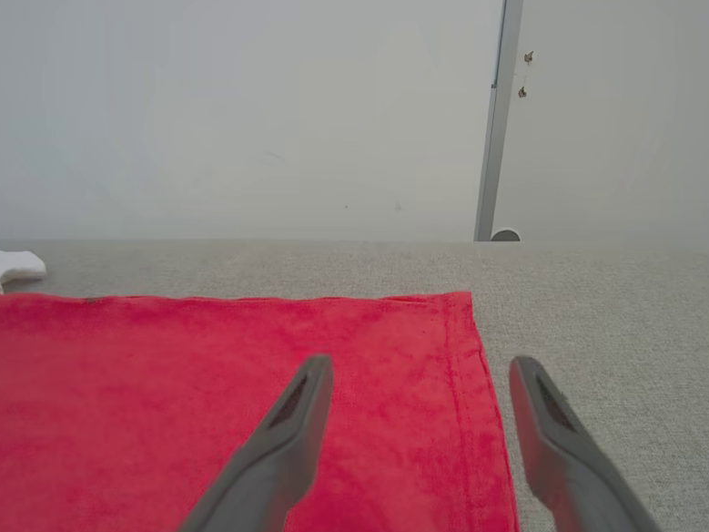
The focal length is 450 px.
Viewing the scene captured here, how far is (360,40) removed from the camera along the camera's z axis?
479 millimetres

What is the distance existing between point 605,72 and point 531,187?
0.160m

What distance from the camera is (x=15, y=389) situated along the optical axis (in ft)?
0.773

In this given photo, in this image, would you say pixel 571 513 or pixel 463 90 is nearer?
pixel 571 513

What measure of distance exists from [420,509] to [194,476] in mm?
92

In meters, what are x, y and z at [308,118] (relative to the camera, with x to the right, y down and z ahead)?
(-0.050, -0.164, 0.526)

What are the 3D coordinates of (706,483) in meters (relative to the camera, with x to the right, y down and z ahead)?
(0.150, 0.093, 0.169)

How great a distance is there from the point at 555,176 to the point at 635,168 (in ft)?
0.366

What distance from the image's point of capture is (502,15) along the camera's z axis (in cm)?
45.7

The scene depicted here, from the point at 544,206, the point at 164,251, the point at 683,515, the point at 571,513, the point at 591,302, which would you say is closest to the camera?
the point at 571,513

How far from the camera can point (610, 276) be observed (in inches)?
12.55

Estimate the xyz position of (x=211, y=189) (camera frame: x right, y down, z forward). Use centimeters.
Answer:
(-17.0, -9.2, 57.9)

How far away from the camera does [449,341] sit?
0.818 feet

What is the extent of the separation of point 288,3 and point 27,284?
34.3 cm

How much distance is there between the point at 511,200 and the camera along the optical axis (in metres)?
0.605

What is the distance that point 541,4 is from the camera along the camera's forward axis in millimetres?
485

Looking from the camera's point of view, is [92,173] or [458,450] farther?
[92,173]

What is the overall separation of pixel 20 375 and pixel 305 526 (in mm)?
173

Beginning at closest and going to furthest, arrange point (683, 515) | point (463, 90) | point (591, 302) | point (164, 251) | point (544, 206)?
point (683, 515)
point (591, 302)
point (164, 251)
point (463, 90)
point (544, 206)

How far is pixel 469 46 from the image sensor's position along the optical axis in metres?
0.472

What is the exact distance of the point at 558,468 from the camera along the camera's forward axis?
2.93 inches

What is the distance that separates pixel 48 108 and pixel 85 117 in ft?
0.127

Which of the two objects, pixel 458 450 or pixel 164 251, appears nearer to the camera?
pixel 458 450
